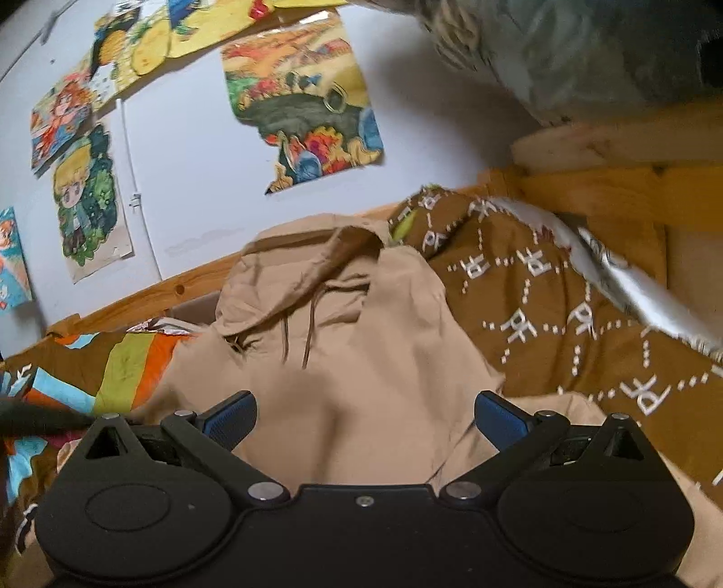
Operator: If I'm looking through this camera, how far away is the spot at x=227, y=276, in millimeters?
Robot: 586 mm
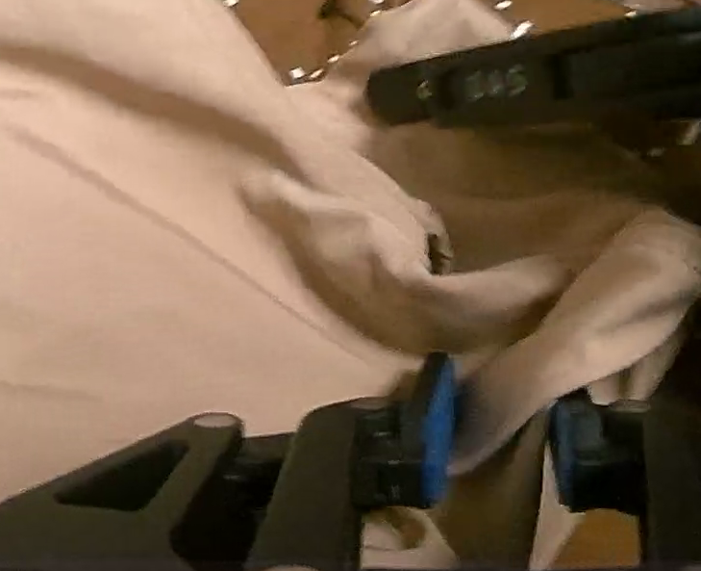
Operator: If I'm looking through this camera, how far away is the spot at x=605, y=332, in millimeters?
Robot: 130 mm
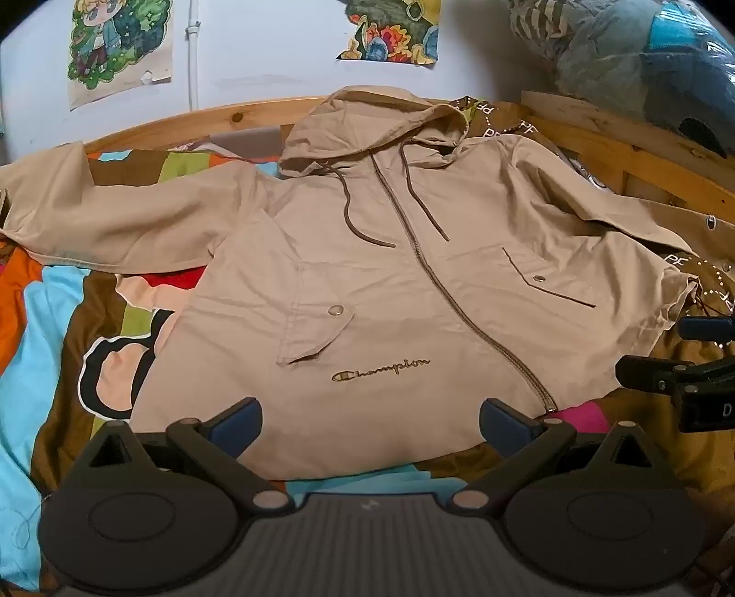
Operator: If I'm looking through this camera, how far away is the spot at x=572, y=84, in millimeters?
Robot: 480 mm
